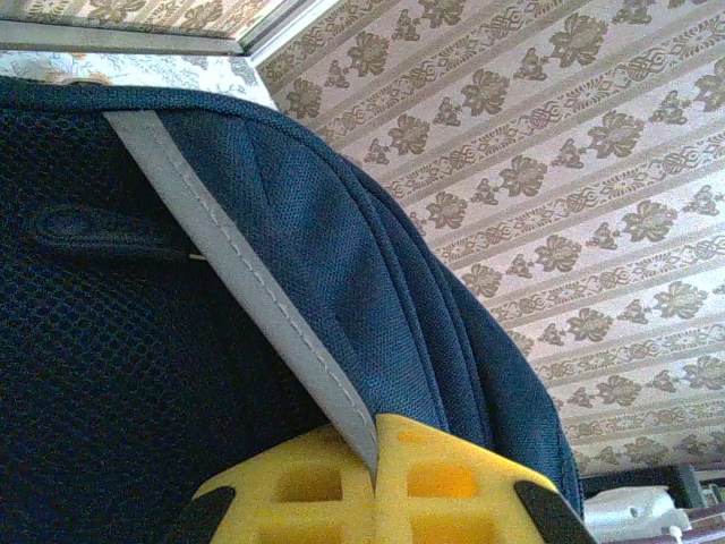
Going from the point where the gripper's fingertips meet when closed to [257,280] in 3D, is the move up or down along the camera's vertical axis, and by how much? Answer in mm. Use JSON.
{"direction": "up", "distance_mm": 33}

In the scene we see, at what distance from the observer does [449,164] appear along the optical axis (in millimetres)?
722

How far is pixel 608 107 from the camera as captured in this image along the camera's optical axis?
0.614m

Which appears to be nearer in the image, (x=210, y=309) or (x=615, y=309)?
(x=210, y=309)

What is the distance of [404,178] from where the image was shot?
75.6cm

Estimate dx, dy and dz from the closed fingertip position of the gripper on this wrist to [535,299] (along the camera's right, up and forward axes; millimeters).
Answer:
(291, -12, 669)

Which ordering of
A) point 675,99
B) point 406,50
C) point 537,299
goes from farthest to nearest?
1. point 537,299
2. point 406,50
3. point 675,99

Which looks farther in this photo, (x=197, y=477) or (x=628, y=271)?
(x=628, y=271)

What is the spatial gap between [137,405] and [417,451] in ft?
0.169

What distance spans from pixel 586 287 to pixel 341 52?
1.819 ft

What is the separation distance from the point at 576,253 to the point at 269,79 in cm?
60.0

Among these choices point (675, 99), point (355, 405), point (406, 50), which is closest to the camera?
point (355, 405)

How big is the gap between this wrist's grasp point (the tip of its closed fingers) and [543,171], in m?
0.671

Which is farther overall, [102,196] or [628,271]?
[628,271]

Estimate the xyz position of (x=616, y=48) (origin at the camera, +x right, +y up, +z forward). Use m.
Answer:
(0.335, 0.301, 0.585)

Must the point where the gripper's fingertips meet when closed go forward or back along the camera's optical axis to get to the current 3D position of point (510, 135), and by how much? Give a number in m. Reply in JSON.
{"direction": "forward", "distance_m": 0.579}

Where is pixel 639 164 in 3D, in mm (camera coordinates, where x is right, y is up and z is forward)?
(393, 155, 630)

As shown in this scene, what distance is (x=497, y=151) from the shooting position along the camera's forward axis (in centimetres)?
68.8

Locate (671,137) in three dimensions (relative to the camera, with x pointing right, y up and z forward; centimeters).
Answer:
(42.1, 18.7, 60.3)

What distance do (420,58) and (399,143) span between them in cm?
13.3

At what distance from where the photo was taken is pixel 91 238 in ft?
0.265

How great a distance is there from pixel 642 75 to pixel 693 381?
49.9cm

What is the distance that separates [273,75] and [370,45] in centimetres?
18.6

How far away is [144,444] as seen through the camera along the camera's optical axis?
80mm

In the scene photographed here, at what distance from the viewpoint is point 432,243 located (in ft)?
2.579

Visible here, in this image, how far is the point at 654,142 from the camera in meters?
0.613

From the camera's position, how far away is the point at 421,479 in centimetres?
7.0
